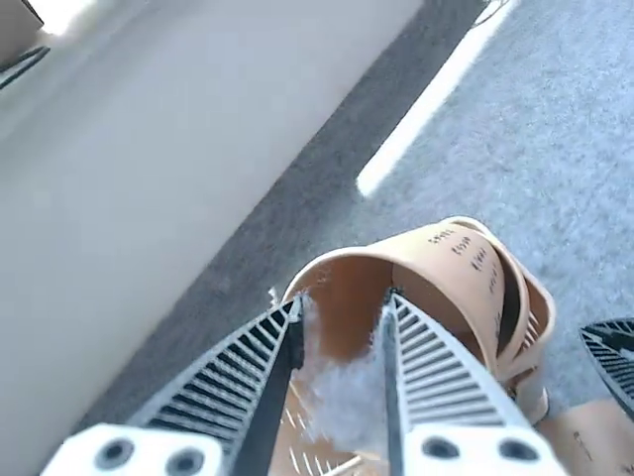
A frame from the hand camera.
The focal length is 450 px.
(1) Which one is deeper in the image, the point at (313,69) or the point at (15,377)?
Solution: Farther: the point at (313,69)
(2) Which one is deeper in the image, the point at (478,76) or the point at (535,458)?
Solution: Farther: the point at (478,76)
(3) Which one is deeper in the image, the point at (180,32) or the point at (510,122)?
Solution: Farther: the point at (510,122)
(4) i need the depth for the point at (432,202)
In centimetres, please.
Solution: Around 42.3 centimeters.
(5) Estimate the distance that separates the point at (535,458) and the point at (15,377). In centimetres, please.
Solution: They're about 45.0 centimeters apart.
